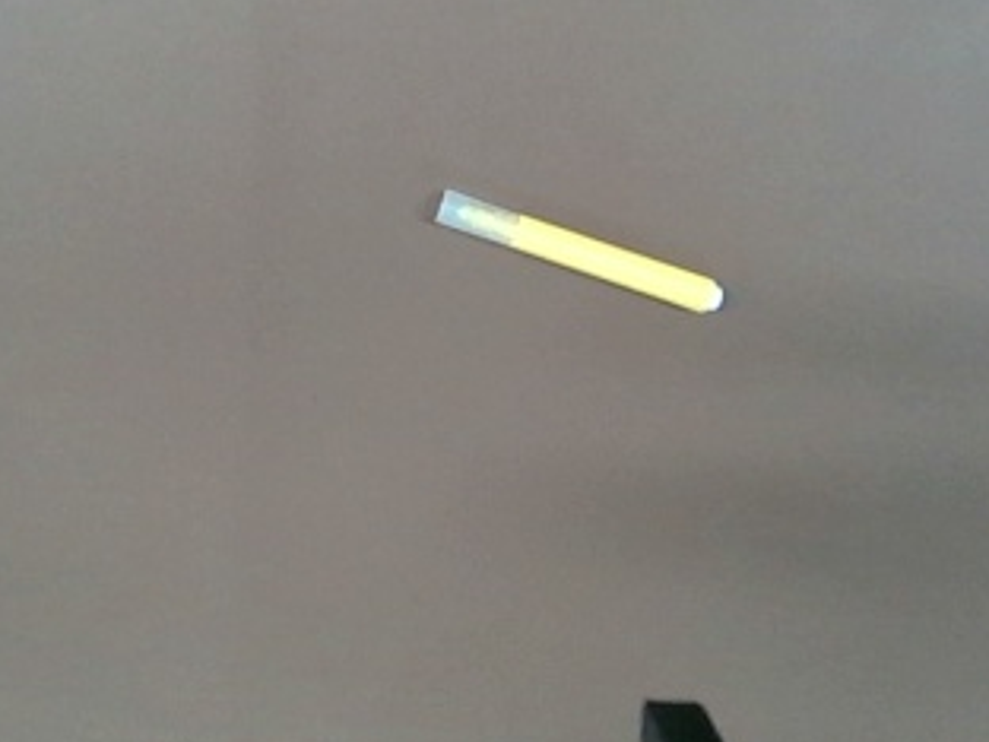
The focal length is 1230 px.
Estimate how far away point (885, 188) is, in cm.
53.9
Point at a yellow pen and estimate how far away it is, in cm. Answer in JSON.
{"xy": [581, 258], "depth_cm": 54.5}
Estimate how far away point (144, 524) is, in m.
0.585
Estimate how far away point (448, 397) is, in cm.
56.6
